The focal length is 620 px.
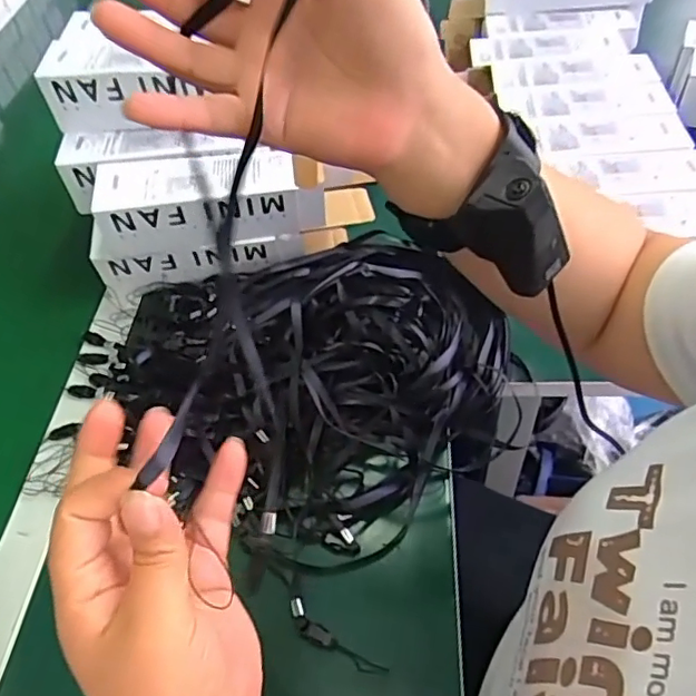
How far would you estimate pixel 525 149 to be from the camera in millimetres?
305

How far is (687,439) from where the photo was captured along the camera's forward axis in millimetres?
271

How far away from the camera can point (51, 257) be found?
2.654ft

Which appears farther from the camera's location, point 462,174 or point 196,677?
point 462,174

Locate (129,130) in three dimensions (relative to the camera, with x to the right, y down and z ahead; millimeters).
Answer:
(-212, -208, 602)

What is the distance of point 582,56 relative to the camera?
0.742 metres

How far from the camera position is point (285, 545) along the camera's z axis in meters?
0.439

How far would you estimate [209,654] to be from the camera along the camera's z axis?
0.745 feet

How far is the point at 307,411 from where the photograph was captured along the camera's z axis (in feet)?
1.574

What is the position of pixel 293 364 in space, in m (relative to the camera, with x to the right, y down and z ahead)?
(-0.043, 0.014, 0.470)

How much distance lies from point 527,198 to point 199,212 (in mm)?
355

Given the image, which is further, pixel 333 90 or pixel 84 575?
pixel 333 90

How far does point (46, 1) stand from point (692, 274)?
1529 millimetres

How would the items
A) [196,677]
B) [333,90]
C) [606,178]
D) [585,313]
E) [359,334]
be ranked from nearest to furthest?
[196,677]
[333,90]
[585,313]
[359,334]
[606,178]

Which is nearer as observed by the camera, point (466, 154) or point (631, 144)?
point (466, 154)

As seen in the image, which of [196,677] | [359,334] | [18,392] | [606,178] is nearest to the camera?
[196,677]

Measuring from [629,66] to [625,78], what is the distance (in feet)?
0.100

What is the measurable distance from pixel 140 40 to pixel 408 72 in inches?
4.47

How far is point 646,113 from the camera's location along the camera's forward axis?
2.153 ft

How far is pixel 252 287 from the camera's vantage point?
1.906 ft

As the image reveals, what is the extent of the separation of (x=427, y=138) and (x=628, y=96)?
1.668 ft

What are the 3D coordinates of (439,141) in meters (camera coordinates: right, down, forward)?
(0.040, -0.092, 0.287)

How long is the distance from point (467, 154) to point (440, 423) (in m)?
0.253
